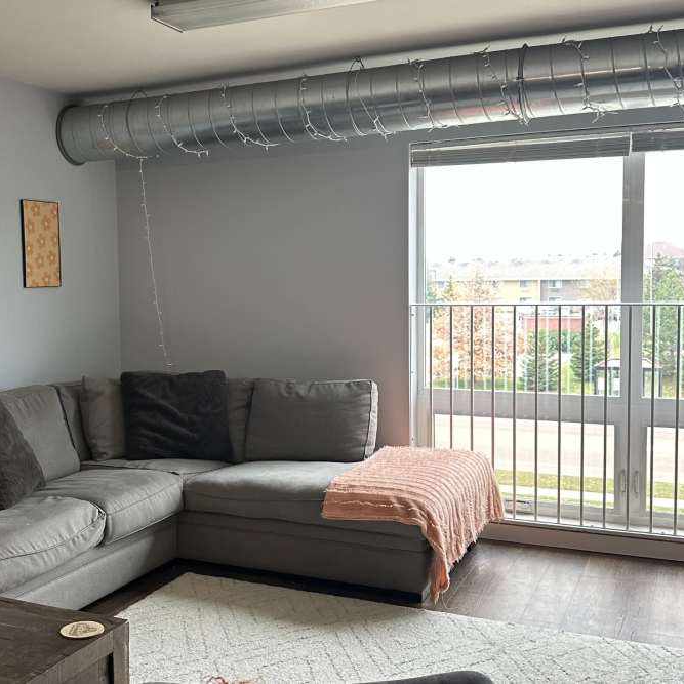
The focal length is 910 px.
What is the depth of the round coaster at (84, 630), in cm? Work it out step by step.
Opposite edges: (59, 631), (105, 628)
Real size ≈ 11.2 cm
Size in the image = √((105 − 59)² + (631 − 628)²) = 46 px
Distance from the camera = focal length × real size ÷ size in the image = 910 × 11.2 ÷ 46 = 221.6 cm
